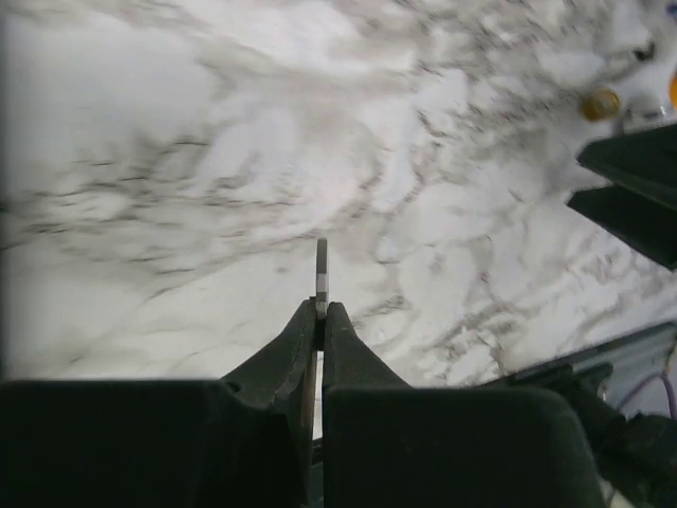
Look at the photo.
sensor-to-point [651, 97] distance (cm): 32.6
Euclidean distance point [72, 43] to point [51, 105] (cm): 2.5
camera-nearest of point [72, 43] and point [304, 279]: point [72, 43]
